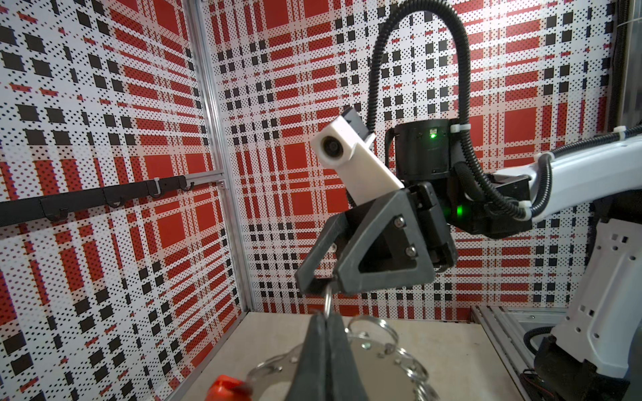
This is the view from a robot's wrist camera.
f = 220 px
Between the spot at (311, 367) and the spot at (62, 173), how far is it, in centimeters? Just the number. 54.5
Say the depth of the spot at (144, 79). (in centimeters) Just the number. 51.9
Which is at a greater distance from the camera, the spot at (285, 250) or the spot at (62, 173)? spot at (285, 250)
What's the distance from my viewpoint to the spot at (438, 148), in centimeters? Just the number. 22.8
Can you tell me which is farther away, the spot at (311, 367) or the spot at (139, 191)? spot at (139, 191)
